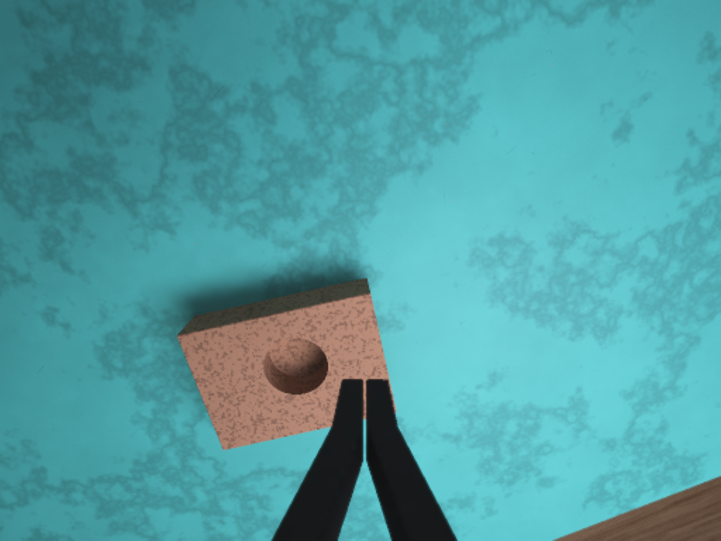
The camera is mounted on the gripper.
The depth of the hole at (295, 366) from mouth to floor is 0.018 meters.
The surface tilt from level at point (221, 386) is 0 degrees.
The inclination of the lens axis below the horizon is 73 degrees.
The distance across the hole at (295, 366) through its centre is 0.037 meters.
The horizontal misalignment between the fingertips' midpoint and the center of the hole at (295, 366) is 0.047 meters.
